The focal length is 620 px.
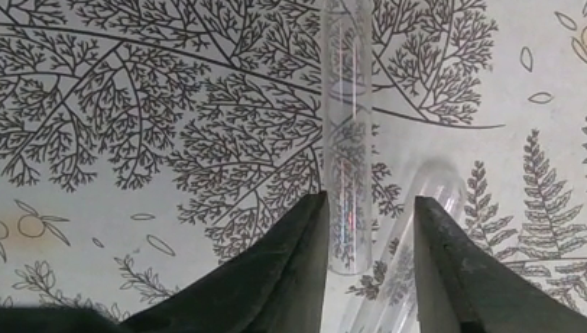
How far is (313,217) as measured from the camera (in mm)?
126

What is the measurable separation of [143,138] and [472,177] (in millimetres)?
89

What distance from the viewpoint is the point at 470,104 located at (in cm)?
16.3

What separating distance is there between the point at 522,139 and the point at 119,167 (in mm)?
108

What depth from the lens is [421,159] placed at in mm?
169

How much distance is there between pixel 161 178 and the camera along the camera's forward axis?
169 mm

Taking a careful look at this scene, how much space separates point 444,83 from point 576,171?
0.163 feet

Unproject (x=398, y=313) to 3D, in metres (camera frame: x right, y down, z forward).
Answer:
(0.032, 0.044, 0.189)

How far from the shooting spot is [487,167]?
0.17m

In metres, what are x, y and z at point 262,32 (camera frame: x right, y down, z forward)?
(-0.007, -0.033, 0.154)

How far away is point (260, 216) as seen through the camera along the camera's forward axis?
0.17 meters

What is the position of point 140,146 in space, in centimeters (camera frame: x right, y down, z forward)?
(-3.8, -0.5, 16.5)

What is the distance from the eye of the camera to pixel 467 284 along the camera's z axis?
88 millimetres

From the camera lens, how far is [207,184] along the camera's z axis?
17.0 centimetres

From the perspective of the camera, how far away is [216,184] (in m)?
0.17

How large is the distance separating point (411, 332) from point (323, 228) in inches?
2.96

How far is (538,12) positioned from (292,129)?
0.233 ft
